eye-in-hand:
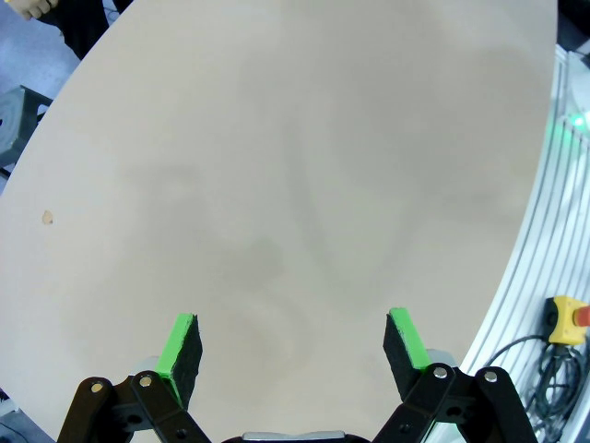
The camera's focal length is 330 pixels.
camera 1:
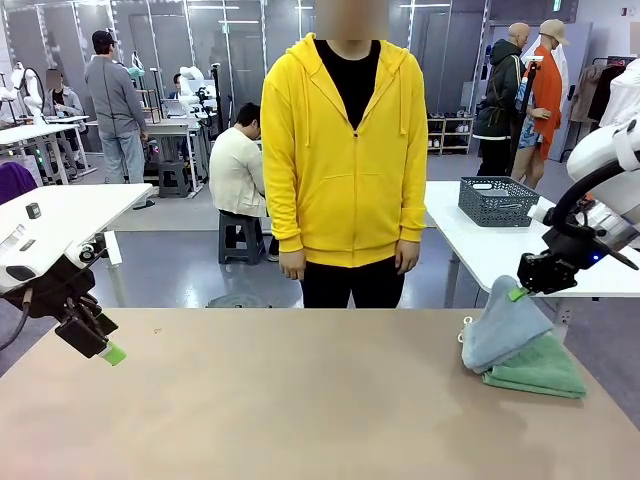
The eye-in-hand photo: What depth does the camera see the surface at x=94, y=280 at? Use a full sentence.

The depth of the surface at x=94, y=280 is 31.3 cm.

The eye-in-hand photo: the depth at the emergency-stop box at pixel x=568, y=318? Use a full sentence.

The estimated depth of the emergency-stop box at pixel x=568, y=318 from the camera is 40.3 cm.

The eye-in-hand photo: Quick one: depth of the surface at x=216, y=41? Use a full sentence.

Along the camera's viewing axis, the surface at x=216, y=41 is 35.3 cm out.

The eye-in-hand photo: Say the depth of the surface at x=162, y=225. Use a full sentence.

Measured from the camera, the surface at x=162, y=225 is 32.4 cm away.

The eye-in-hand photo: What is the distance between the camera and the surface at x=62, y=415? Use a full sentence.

As far as I can tell, the surface at x=62, y=415 is 29.0 cm from the camera.

